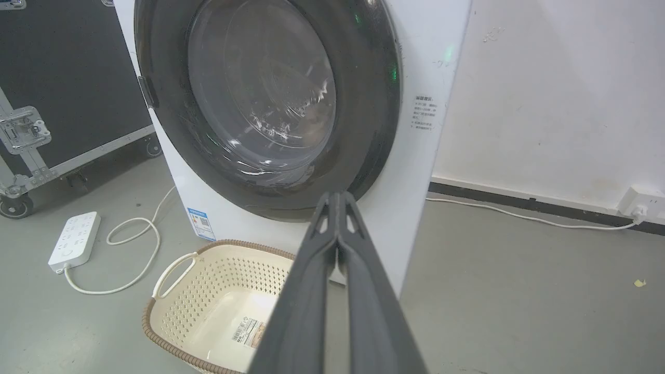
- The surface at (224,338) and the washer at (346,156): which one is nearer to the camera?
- the washer at (346,156)
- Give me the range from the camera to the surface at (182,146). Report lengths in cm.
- approx. 53.2 cm
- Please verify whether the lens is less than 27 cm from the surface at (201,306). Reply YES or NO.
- NO
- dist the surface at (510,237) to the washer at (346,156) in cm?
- approx. 72.5 cm
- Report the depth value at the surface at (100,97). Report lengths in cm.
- approx. 95.9 cm
